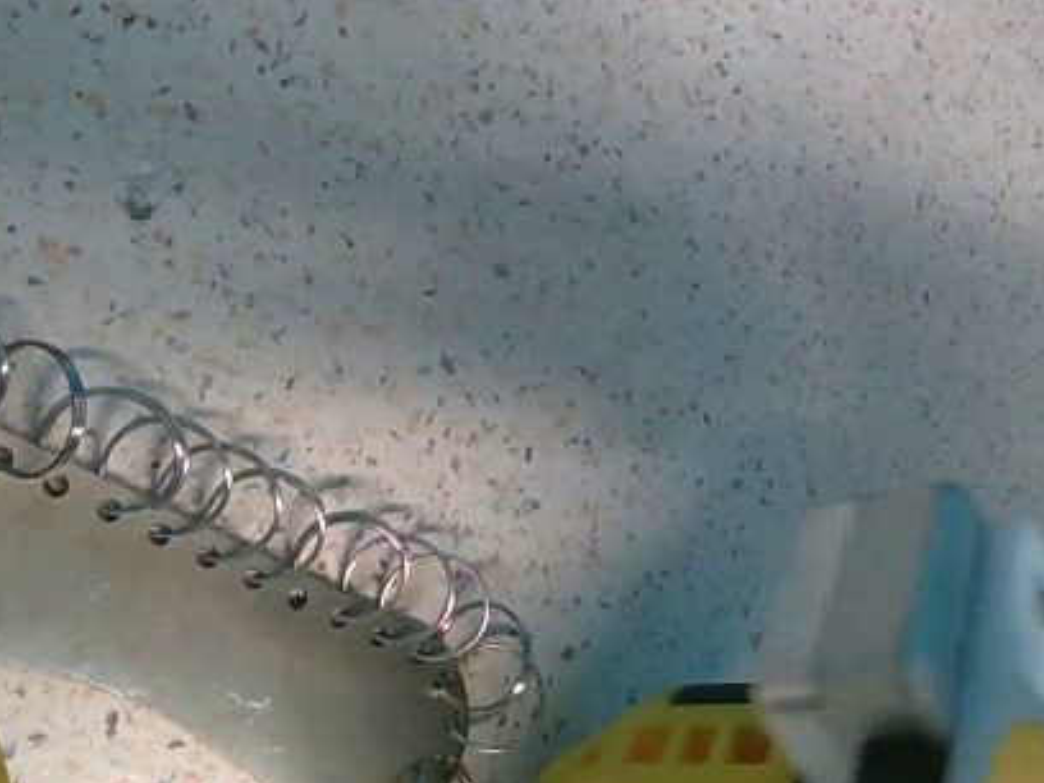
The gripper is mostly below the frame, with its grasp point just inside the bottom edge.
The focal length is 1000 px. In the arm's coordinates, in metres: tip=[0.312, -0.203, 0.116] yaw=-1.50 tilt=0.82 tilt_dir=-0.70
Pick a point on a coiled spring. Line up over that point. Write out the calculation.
Coiled spring: at (213, 484)
Spot straight below the gripper: (143, 633)
Gap right in the picture ≈ 0.013 m
Gap up in the picture ≈ 0.026 m
Picture right, in the arm's axes = (cos(yaw), sin(yaw)) = (cos(-1.50), sin(-1.50)) = (0.071, -0.997)
Picture up, in the arm's axes = (-sin(yaw), cos(yaw)) = (0.997, 0.071)
Move = gap right * picture right + gap up * picture up = 0.013 * (0.071, -0.997) + 0.026 * (0.997, 0.071) = (0.027, -0.011) m
New position = tip + move = (0.312, -0.203) + (0.027, -0.011) = (0.339, -0.214) m
Length of the move = sqrt(0.027^2 + (-0.011)^2) = 0.029 m
Lined up to begin with (within 0.02 m)? 0.029 >= 0.02, so no
